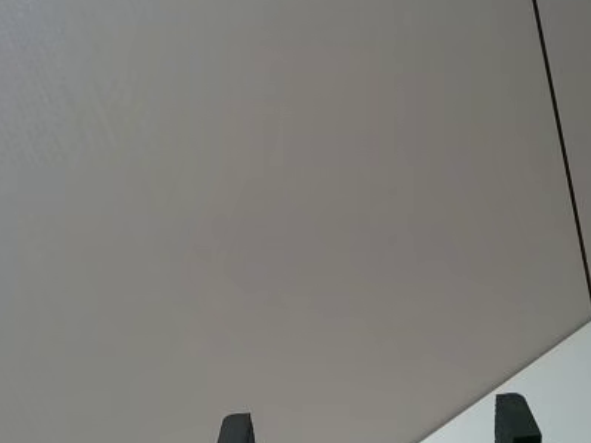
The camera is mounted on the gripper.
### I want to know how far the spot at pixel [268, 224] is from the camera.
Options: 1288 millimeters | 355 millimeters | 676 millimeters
355 millimeters

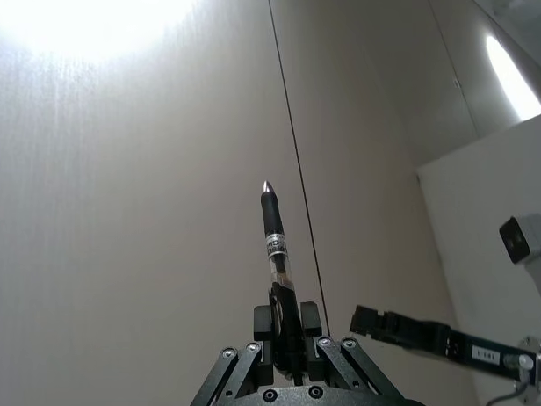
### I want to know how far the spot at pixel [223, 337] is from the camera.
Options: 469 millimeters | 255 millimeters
469 millimeters

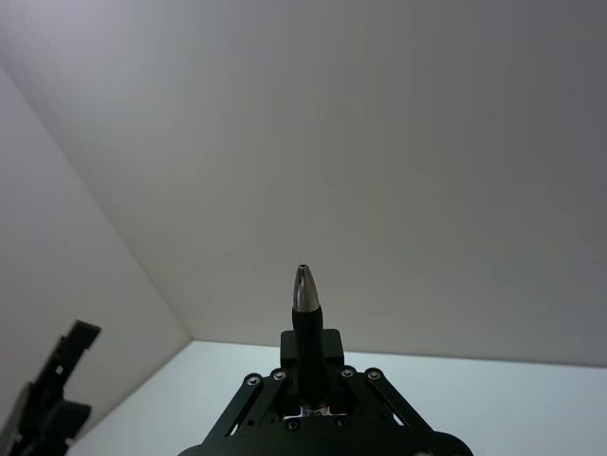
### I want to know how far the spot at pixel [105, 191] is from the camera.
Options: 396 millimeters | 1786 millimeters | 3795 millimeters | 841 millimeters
841 millimeters

